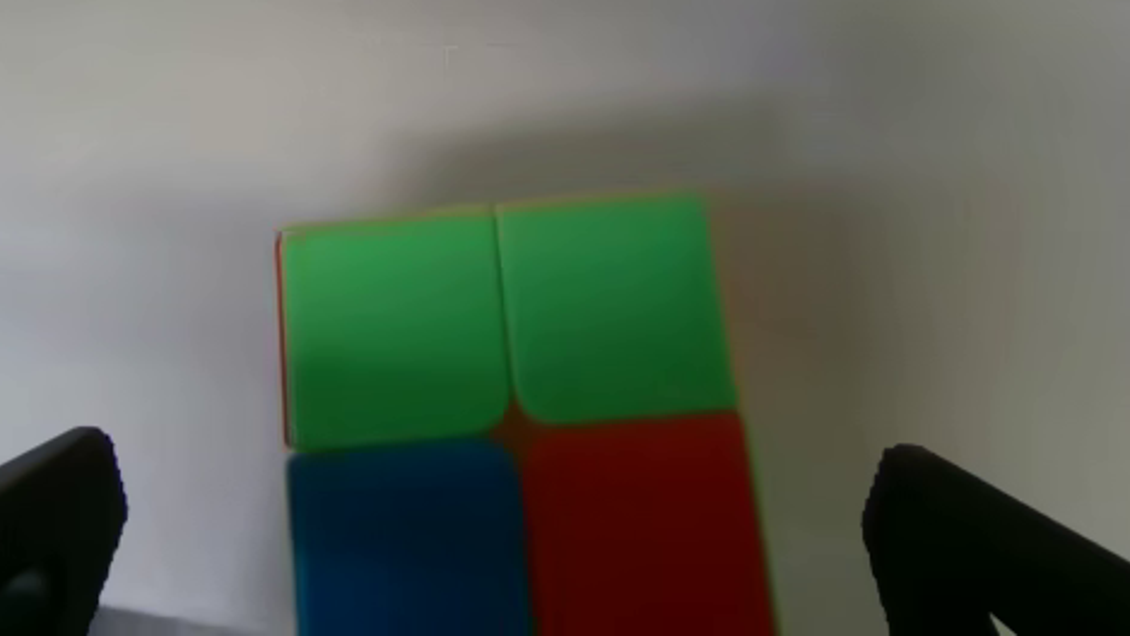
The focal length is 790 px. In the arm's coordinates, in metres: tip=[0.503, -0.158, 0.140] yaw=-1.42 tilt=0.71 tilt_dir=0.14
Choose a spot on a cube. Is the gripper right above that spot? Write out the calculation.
Cube: pixel (521, 343)
Going straight down, the gripper lands at: (496, 452)
Error right in the image ≈ 0.003 m
Error up in the image ≈ 0.014 m
Image right, in the arm's axes = (cos(yaw), sin(yaw)) = (cos(-1.42), sin(-1.42)) = (0.150, -0.989)
Image up, in the arm's axes = (-sin(yaw), cos(yaw)) = (0.989, 0.150)
Move = error right × image right + error up × image up = 0.003 × (0.150, -0.989) + 0.014 × (0.989, 0.150) = (0.014, -0.001) m
New position = tip + move = (0.503, -0.158) + (0.014, -0.001) = (0.517, -0.159) m
Length of the move = √(0.014² + (-0.001)²) = 0.014 m
Lined up (within 0.02 m)? 0.014 < 0.02, so yes
